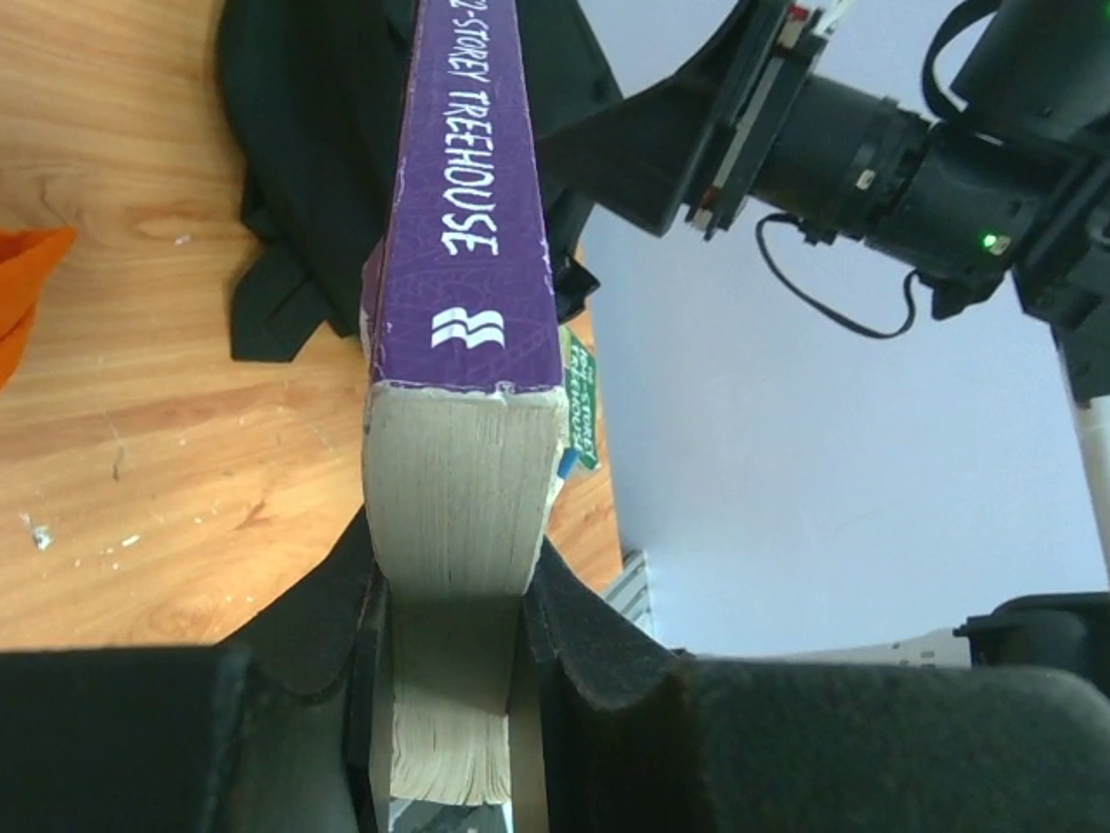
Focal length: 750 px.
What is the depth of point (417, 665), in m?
0.069
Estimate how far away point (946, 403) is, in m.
0.724
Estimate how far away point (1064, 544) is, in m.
0.693
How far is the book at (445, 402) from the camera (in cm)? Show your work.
True size ≈ 2.0 cm
Edge pixels: (366, 402), (566, 402)
Apparent size = 566 − 366 = 200 px
Distance = focal length × true size ÷ apparent size = 750 × 2.0 ÷ 200 = 7.5 cm
